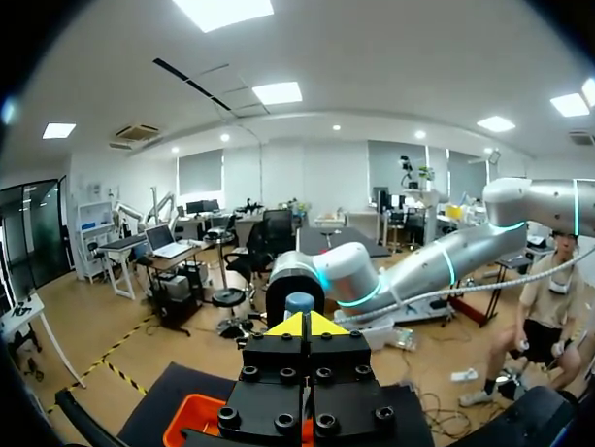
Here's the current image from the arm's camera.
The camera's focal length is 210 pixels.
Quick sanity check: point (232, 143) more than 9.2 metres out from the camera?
no
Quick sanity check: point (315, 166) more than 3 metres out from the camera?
yes
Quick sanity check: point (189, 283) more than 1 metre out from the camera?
yes
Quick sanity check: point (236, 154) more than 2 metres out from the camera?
yes
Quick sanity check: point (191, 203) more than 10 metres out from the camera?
no
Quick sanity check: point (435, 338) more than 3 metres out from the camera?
no
